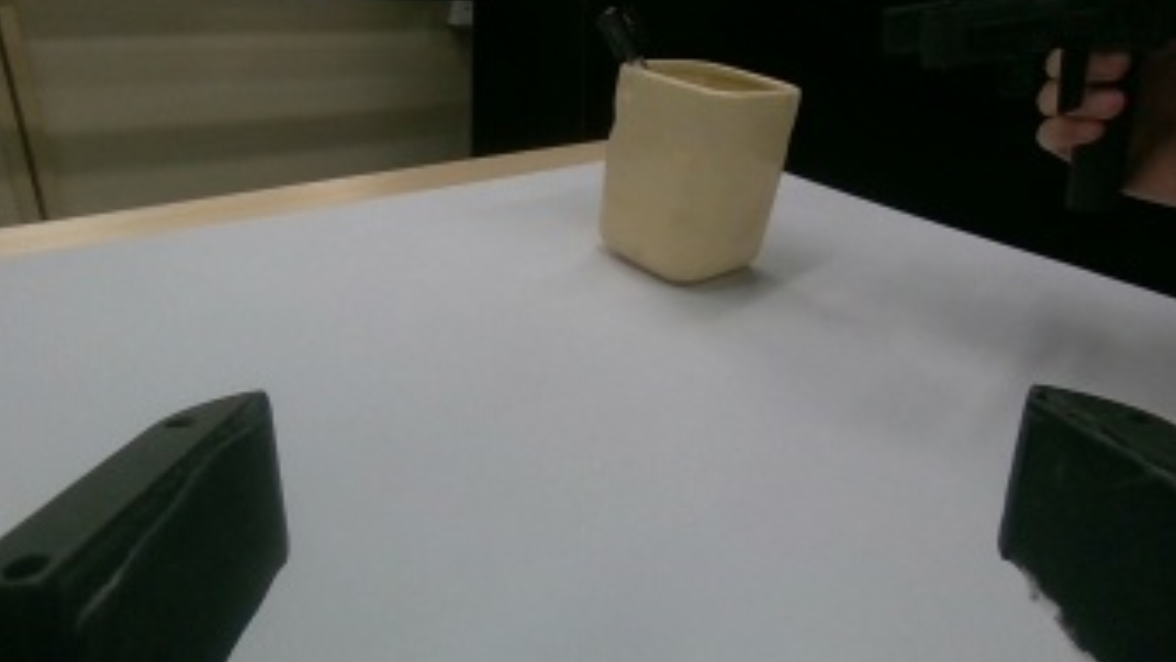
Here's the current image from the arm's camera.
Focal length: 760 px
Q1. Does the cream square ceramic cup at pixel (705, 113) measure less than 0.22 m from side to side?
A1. Yep.

